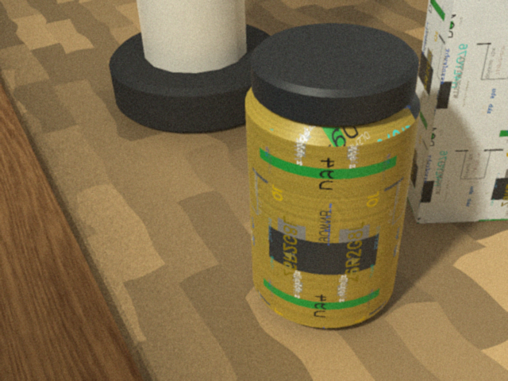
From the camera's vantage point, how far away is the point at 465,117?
0.980 feet

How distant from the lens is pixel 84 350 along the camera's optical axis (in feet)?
3.504

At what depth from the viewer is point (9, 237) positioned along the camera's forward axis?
1.317 meters

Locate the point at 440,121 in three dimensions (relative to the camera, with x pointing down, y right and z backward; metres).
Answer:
(-0.034, 0.092, -0.300)

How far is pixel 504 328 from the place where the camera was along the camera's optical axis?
0.279 m

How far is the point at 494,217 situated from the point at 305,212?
15.0 centimetres

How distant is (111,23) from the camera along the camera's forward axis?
59.3cm

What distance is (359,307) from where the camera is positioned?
270 millimetres

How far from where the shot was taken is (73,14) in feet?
2.017

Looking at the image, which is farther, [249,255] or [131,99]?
[131,99]

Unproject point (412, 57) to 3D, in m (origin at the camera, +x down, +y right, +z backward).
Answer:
(-0.049, 0.059, -0.227)

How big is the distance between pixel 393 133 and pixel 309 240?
0.055 metres

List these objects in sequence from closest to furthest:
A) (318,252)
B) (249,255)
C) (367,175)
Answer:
(367,175) → (318,252) → (249,255)

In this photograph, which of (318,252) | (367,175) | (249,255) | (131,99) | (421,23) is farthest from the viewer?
(421,23)

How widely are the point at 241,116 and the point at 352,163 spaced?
0.686 ft

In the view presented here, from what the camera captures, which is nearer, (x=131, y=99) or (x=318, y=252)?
(x=318, y=252)

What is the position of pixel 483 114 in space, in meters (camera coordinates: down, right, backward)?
(-0.037, 0.112, -0.298)

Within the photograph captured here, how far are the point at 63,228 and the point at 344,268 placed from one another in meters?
1.176

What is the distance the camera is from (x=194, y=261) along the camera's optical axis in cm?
32.1

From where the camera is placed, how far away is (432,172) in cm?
31.8

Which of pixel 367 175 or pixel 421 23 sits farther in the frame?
pixel 421 23

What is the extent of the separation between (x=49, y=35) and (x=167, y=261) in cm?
34.4
